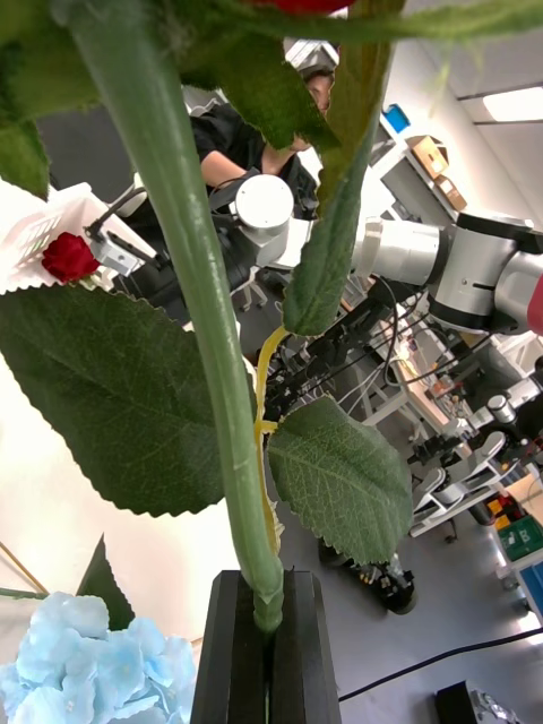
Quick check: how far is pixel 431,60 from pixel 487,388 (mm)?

About 3723 mm.

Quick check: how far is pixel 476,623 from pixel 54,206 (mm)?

About 3681 mm.

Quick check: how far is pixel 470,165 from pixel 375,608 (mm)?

About 4586 mm.

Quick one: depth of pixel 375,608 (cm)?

About 226.6 cm.

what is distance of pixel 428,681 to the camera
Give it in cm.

About 219.8 cm.

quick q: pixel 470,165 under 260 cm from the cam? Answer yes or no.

No.

